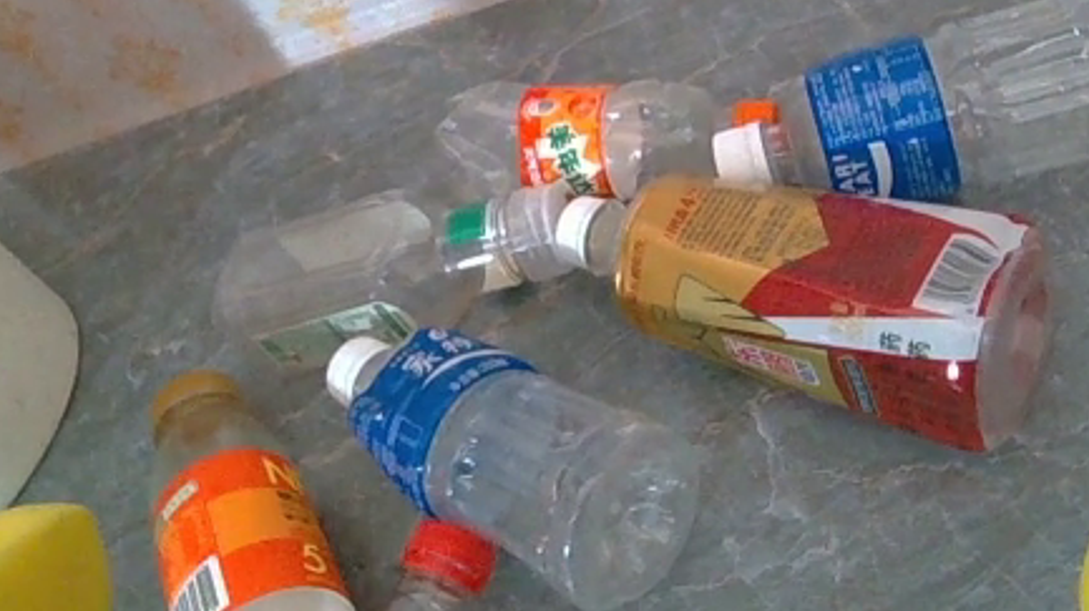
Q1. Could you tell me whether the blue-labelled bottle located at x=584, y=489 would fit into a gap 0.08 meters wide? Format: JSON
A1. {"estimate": true}

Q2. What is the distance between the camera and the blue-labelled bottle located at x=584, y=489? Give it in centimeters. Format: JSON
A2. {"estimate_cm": 30.0}

